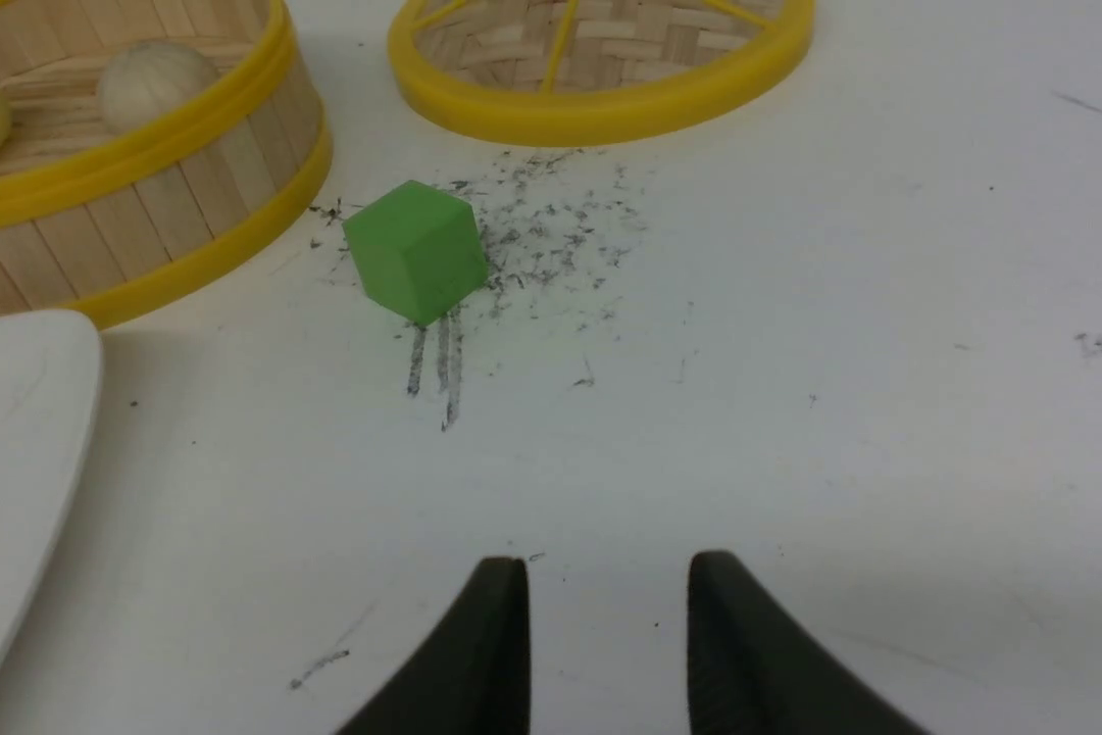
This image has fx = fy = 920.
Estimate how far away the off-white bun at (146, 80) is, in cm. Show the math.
Real size ~ 4.6 cm
Endpoints: (98, 106), (200, 53)
Size in pixels = sqrt((200 - 98)**2 + (106 - 53)**2) = 115 px
Depth = focal length * real size / size in pixels = 920 * 4.6 / 115 = 36.8 cm
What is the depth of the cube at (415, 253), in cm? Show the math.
Real size ~ 4.9 cm
Endpoints: (363, 287), (474, 217)
Size in pixels = sqrt((474 - 363)**2 + (287 - 217)**2) = 131 px
Depth = focal length * real size / size in pixels = 920 * 4.9 / 131 = 34.4 cm
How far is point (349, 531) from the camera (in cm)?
26.9
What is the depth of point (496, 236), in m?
0.37
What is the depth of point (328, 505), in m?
0.28
